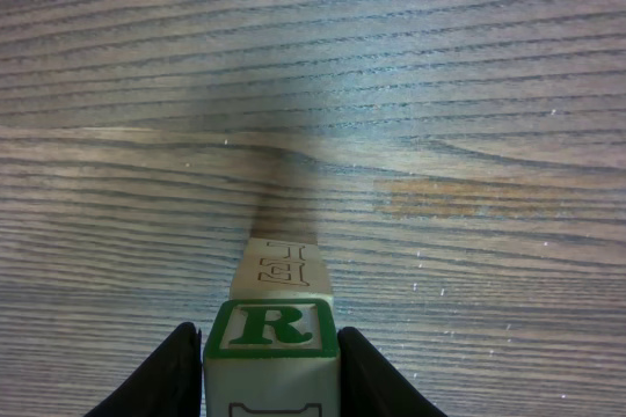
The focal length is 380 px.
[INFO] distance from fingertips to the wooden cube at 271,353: 14 millimetres
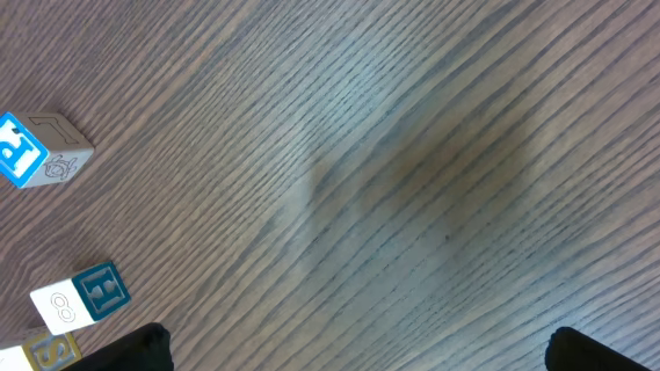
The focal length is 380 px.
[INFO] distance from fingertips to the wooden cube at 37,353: 262 millimetres
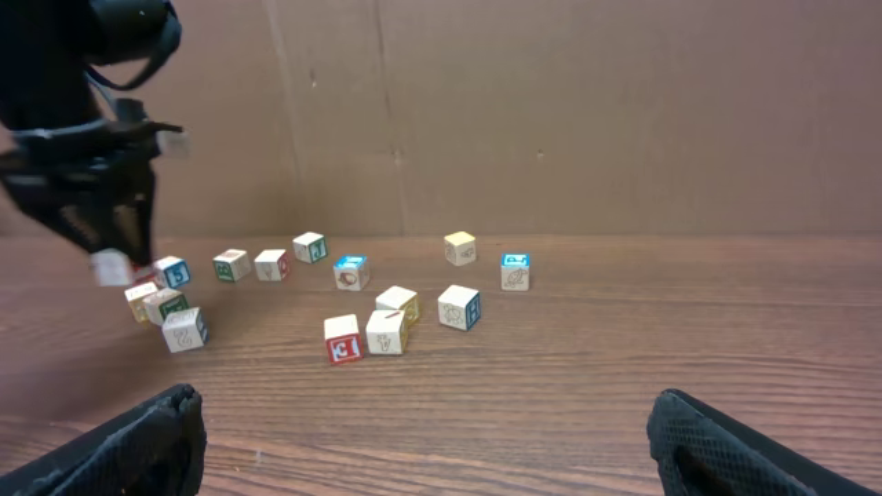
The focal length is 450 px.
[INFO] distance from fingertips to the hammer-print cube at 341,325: 322 millimetres
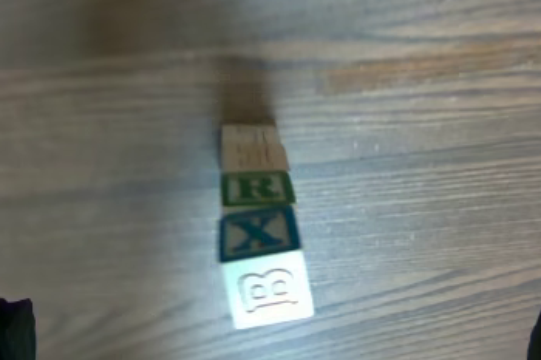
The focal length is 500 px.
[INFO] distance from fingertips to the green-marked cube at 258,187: 116 millimetres
